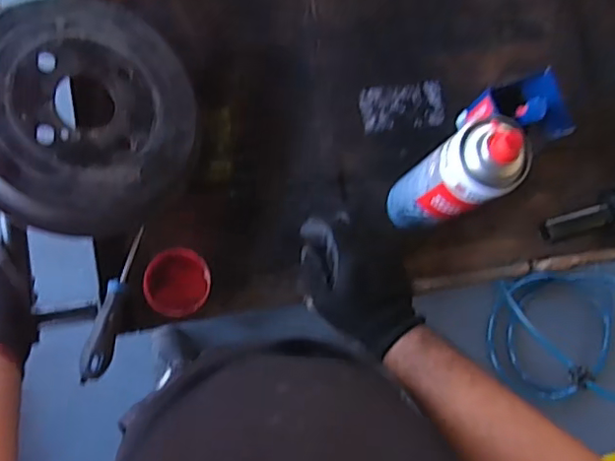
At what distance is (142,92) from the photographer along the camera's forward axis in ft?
1.86

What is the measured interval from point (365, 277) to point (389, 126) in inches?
8.54

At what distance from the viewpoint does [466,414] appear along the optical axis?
460mm

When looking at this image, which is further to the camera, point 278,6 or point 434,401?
point 278,6

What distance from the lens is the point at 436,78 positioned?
0.69 metres

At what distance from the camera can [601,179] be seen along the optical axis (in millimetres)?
718

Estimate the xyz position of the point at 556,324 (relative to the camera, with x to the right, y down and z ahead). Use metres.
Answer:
(0.679, 0.258, 1.553)

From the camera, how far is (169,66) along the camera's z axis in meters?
0.59

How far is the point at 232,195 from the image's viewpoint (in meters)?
0.63

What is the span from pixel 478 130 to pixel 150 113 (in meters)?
0.32

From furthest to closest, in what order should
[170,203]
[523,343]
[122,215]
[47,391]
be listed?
[523,343], [47,391], [170,203], [122,215]

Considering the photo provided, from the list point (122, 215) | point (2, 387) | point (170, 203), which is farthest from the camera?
point (170, 203)

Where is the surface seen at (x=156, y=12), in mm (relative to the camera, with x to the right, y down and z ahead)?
(-174, -249, 648)

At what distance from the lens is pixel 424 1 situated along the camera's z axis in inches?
27.49

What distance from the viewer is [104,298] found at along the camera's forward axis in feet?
1.83

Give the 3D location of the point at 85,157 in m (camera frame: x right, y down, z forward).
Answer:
(-0.211, -0.069, 0.530)

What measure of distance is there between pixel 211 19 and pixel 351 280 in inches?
13.74

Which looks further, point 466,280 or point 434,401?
point 466,280

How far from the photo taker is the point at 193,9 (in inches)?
25.82

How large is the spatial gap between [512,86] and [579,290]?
3.509 ft

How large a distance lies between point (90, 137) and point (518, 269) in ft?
1.52

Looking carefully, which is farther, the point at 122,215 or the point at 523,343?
the point at 523,343

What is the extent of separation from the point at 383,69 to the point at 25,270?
464 millimetres
